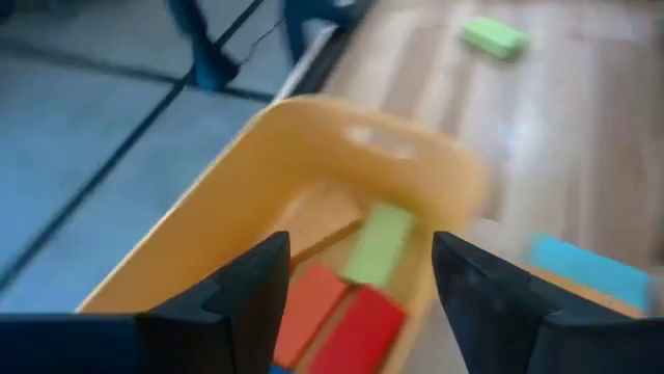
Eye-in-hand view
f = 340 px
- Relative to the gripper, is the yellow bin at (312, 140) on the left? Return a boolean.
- True
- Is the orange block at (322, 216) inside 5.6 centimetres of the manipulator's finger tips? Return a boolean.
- False
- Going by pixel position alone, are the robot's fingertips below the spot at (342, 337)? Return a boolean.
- False
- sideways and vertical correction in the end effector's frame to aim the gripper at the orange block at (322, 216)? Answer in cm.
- 1.9 centimetres to the left, 4.3 centimetres down
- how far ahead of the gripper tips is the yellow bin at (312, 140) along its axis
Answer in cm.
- 14.1 centimetres
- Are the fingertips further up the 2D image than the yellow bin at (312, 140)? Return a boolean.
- False
